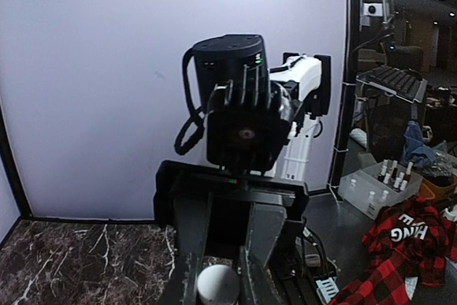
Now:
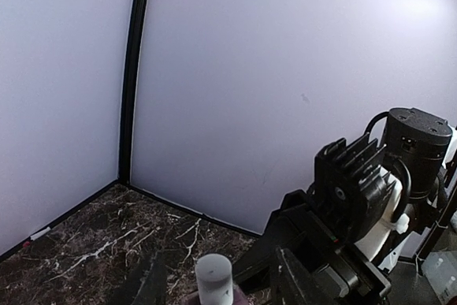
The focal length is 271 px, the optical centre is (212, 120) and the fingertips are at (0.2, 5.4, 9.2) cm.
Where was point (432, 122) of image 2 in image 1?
[238, 40]
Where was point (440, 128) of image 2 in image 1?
[244, 42]
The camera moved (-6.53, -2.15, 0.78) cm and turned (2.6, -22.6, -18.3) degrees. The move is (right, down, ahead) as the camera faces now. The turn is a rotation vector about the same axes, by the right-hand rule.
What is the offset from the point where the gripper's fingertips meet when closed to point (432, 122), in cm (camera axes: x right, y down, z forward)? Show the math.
Same point in image 1: (238, 40)
Lens distortion: too large to triangulate
Depth by eye ~ 16.5 cm
Right of the camera ~ 17.3 cm
Down from the camera ~ 0.2 cm
From the fingertips = (right, down, depth) - fingertips = (17.3, 0.2, 16.5) - (0.2, 5.4, 9.2) = (17.1, -5.2, 7.3) cm
Between the fingers? no
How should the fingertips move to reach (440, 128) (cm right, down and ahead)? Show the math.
Same point in image 1: (244, 42)
Lens distortion: too large to triangulate
Depth by eye ~ 15.5 cm
Right of the camera ~ 17.3 cm
Down from the camera ~ 0.6 cm
From the fingertips = (right, down, depth) - fingertips = (17.3, 0.6, 15.5) - (0.2, 5.4, 9.2) = (17.1, -4.8, 6.3) cm
Between the fingers? no
